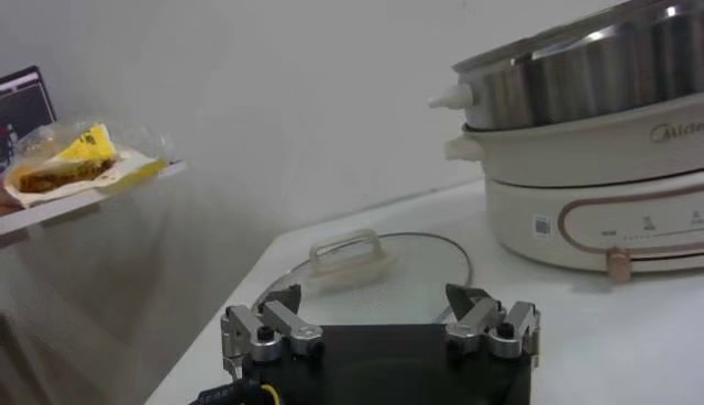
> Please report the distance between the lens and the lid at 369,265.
0.445 m.
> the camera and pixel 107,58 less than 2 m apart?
Yes.
